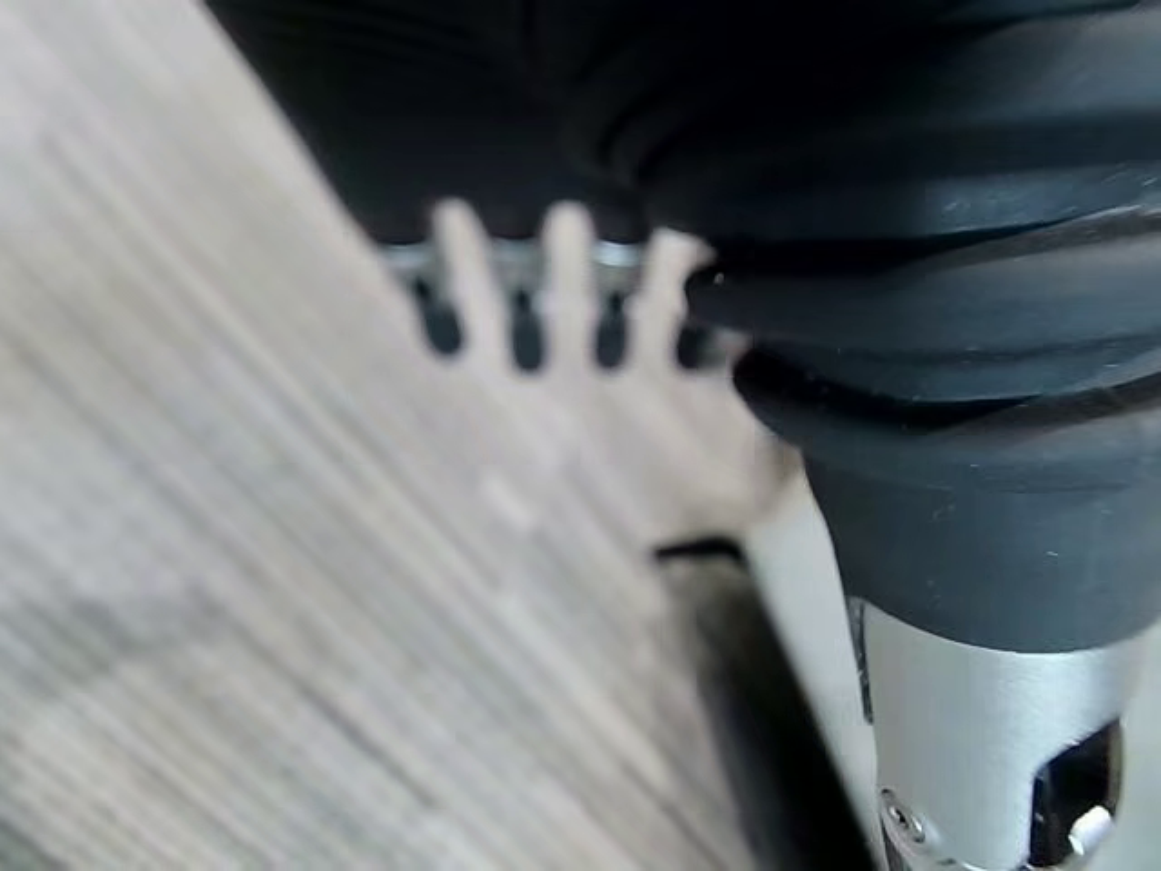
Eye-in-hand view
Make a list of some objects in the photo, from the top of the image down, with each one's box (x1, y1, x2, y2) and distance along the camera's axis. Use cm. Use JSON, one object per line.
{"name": "black plastic part", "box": [510, 290, 546, 374], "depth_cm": 16.7}
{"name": "black plastic part", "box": [593, 294, 629, 370], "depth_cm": 19.6}

